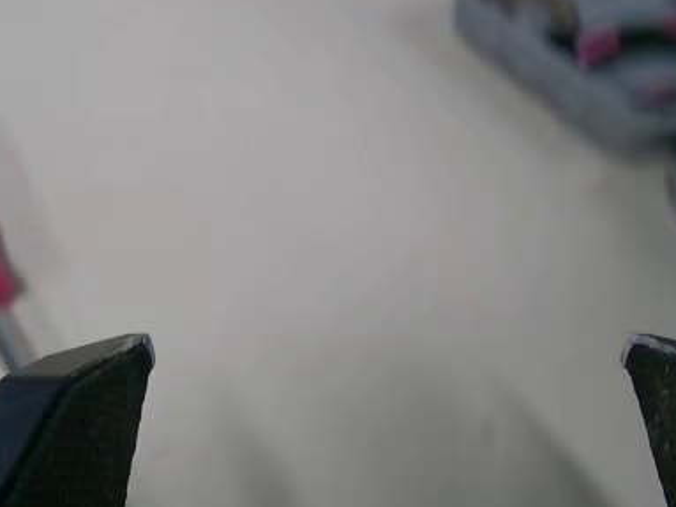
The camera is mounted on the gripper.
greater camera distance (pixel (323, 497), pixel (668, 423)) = pixel (323, 497)
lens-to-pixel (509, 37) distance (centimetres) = 28
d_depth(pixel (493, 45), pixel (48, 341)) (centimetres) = 10
